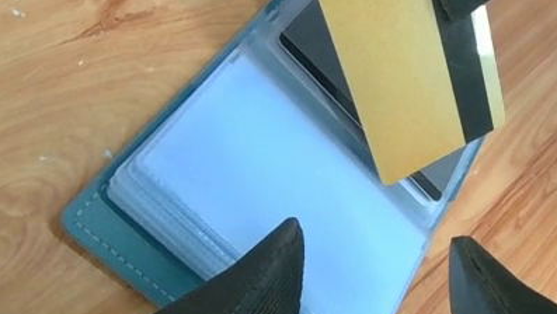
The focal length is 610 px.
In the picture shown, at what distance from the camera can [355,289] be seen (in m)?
0.20

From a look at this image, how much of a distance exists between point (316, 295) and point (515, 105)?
15.4 centimetres

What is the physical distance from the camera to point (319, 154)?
0.20 meters

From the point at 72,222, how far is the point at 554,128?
0.23 metres

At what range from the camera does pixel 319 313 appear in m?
0.19

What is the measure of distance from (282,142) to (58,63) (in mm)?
69

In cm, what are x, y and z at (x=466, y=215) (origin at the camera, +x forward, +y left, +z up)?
(24.6, -7.9, -2.4)

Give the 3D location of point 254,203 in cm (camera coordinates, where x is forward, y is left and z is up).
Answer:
(18.8, 0.7, -1.4)

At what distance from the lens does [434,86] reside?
197mm

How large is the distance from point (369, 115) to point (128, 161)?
2.93 inches

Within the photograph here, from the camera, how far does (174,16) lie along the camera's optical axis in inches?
8.14

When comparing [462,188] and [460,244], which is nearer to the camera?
[460,244]

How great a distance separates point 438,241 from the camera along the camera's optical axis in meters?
0.24

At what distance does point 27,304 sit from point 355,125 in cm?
11.6

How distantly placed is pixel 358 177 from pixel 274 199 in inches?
1.39

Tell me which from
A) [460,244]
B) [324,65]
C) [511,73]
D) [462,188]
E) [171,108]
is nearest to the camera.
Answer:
[460,244]

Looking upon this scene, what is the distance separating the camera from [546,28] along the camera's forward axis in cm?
31.0

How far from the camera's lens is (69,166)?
18.0 centimetres

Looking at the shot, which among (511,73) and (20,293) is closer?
(20,293)

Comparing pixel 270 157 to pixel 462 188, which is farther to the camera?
pixel 462 188

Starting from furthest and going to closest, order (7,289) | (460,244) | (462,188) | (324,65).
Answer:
1. (462,188)
2. (324,65)
3. (7,289)
4. (460,244)

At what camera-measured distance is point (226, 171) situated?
0.612 feet

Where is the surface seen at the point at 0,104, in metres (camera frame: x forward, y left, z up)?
(0.176, 0.073, 0.014)
